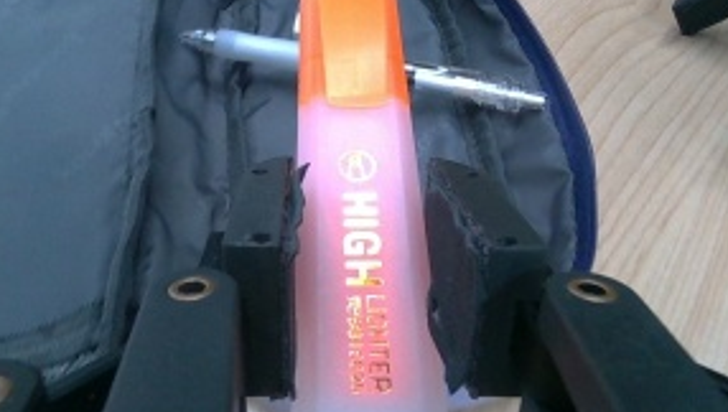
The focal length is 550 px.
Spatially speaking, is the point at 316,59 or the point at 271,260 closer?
the point at 271,260

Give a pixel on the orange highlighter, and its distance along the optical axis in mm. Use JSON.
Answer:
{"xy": [365, 253], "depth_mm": 100}

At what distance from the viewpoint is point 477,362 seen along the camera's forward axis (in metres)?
0.08

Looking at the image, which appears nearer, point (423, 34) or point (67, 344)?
point (67, 344)

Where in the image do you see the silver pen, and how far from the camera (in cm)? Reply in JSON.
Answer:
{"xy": [449, 87], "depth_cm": 22.0}

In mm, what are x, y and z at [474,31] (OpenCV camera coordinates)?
(48, -77, 247)

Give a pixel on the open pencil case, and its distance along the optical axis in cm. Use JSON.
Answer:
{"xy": [16, 164], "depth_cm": 17.6}

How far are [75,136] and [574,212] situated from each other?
169 millimetres

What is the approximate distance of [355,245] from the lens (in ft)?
0.33

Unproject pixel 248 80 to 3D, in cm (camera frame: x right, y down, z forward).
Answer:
(-4.9, -5.3, 23.2)

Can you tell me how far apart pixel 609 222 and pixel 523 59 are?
0.07 metres

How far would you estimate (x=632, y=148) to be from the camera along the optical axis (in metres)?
0.24

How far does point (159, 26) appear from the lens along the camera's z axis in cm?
20.6

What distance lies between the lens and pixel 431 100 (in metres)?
0.23

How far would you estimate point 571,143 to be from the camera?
20.9 cm

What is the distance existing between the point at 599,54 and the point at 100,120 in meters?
0.23

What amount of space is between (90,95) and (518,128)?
6.39 inches

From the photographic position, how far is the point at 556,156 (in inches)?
8.23

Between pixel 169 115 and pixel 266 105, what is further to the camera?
pixel 266 105

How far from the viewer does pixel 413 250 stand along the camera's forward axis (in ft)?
0.33
